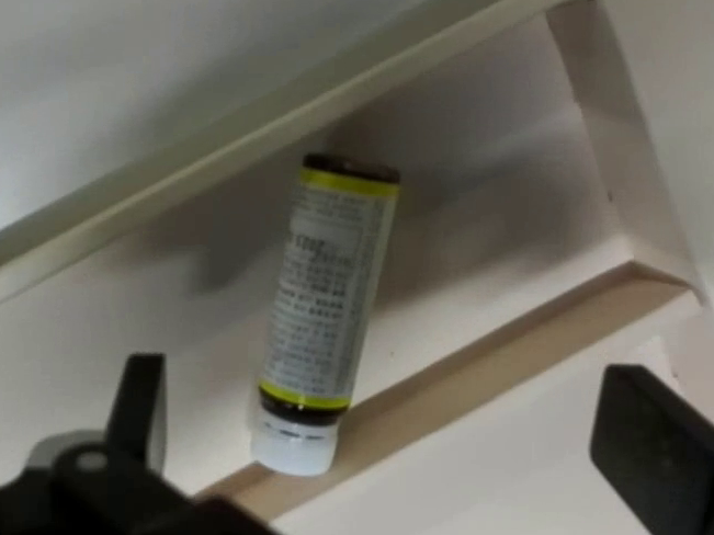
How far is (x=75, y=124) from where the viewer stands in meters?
0.190

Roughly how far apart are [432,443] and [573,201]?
0.078 m

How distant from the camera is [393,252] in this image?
0.727 feet

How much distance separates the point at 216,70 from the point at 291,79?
0.063 feet

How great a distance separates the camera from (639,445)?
0.496 feet

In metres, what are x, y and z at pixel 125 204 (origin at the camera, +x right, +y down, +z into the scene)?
(-0.053, -0.015, 0.181)

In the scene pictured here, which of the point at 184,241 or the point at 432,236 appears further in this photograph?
the point at 432,236

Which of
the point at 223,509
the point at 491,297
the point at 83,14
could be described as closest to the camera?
the point at 223,509

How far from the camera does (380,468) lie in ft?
0.680

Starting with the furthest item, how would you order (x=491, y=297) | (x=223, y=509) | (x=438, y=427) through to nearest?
(x=491, y=297) > (x=438, y=427) > (x=223, y=509)

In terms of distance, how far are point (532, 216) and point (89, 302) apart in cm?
12.2

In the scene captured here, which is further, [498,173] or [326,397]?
[498,173]

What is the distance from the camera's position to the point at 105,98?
19.1 centimetres

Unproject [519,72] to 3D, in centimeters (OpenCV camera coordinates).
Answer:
(4.1, -5.1, 22.2)

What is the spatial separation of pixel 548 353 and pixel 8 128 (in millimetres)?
149

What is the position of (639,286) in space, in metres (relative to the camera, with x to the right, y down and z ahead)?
(0.075, 0.005, 0.231)

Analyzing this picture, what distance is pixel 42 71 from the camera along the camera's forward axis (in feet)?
0.608

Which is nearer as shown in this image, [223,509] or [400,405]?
[223,509]

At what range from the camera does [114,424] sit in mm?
124

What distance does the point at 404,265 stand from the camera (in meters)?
0.223

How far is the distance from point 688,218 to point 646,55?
42mm

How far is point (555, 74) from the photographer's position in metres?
0.225

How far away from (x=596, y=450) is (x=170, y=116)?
0.123 m
